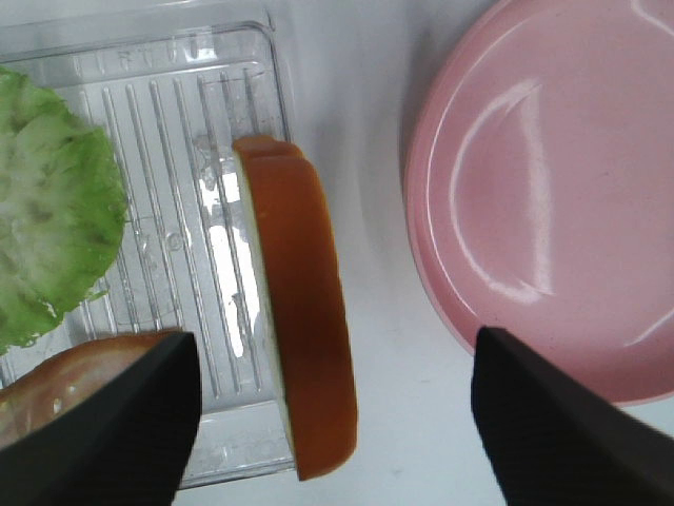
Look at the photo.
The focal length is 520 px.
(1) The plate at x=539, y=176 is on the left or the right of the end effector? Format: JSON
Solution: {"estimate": "right"}
